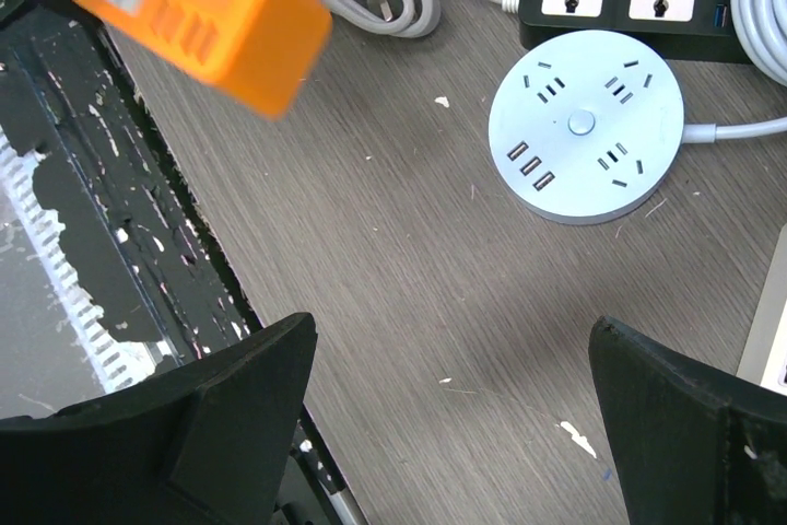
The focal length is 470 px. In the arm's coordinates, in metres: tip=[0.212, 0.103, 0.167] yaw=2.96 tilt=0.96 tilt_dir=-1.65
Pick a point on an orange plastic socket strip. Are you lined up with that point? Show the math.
Orange plastic socket strip: at (246, 44)
Going straight down, the gripper lands at: (489, 314)
Gap right in the image ≈ -0.068 m
Gap up in the image ≈ 0.095 m
Image right, in the arm's axes = (cos(yaw), sin(yaw)) = (cos(2.96), sin(2.96)) = (-0.984, 0.181)
Image up, in the arm's axes = (-sin(yaw), cos(yaw)) = (-0.181, -0.984)
Move = gap right × image right + gap up × image up = -0.068 × (-0.984, 0.181) + 0.095 × (-0.181, -0.984) = (0.050, -0.106) m
Target = tip + move = (0.212, 0.103) + (0.050, -0.106) = (0.262, -0.003) m
Length of the move = √(0.050² + (-0.106)²) = 0.117 m
Lined up (within 0.02 m)? 0.117 ≥ 0.02, so no
